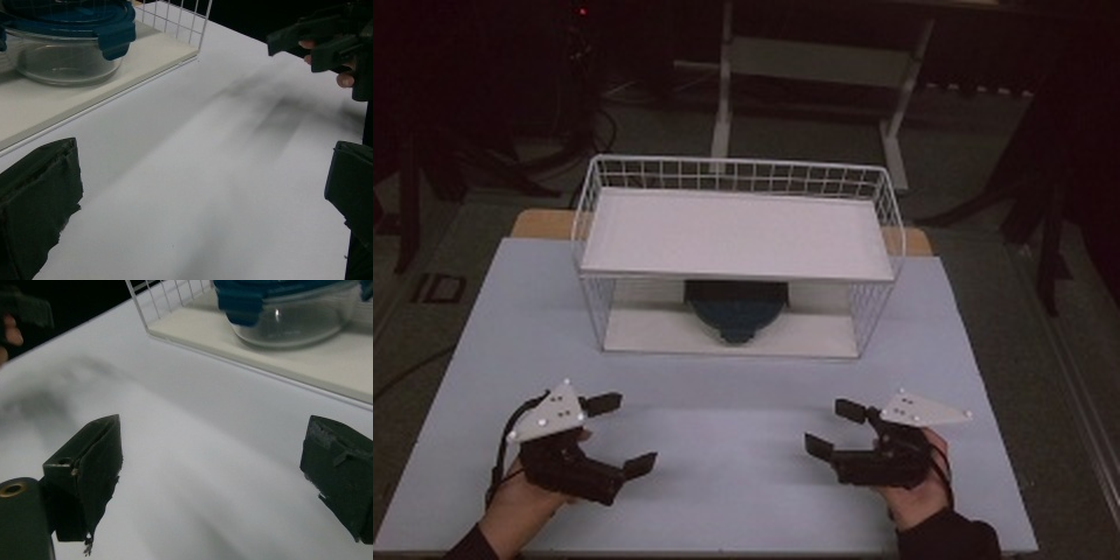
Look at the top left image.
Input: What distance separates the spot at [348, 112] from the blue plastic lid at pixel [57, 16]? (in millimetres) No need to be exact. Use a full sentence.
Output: Measured point to point, the spot at [348, 112] and the blue plastic lid at pixel [57, 16] are 406 millimetres apart.
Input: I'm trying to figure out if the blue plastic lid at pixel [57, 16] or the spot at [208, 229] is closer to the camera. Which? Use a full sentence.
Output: Between the blue plastic lid at pixel [57, 16] and the spot at [208, 229], the lens is nearest to the spot at [208, 229].
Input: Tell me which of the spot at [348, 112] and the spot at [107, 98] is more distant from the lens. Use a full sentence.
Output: When the spot at [348, 112] and the spot at [107, 98] are compared by camera distance, the farther is the spot at [348, 112].
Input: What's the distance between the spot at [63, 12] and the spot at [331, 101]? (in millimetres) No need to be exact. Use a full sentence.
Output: The distance of the spot at [63, 12] from the spot at [331, 101] is about 394 millimetres.
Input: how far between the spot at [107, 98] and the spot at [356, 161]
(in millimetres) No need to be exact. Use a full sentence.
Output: The straight-line distance between the spot at [107, 98] and the spot at [356, 161] is 256 millimetres.
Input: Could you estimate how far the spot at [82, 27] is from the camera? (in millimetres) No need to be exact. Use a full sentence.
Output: From where the picture was taken, the spot at [82, 27] is about 230 millimetres away.
